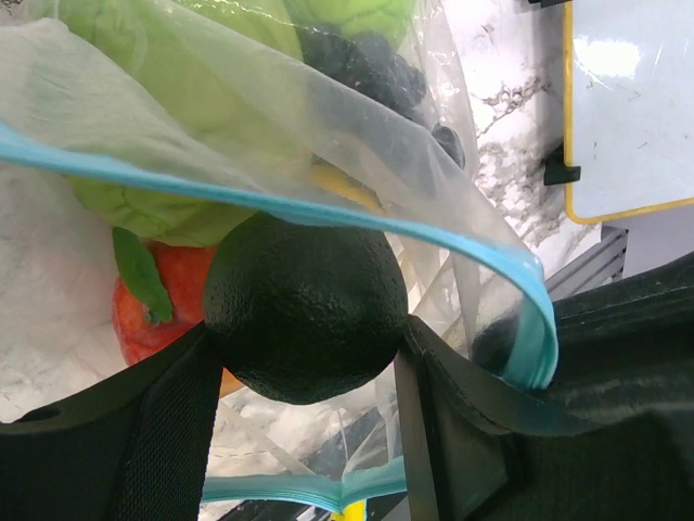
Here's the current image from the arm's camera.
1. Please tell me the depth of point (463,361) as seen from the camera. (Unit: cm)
10.4 cm
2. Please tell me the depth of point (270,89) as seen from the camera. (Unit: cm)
15.6 cm
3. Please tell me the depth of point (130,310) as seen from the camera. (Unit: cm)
18.3 cm
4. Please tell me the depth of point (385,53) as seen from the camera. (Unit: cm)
19.6 cm
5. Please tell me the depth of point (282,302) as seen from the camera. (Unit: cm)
10.8 cm
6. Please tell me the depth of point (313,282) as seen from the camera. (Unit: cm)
10.9 cm
